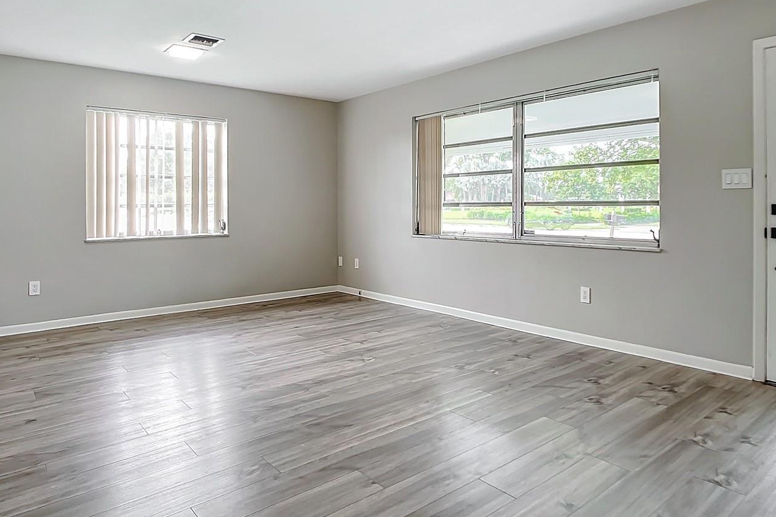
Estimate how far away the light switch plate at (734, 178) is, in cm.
347.5
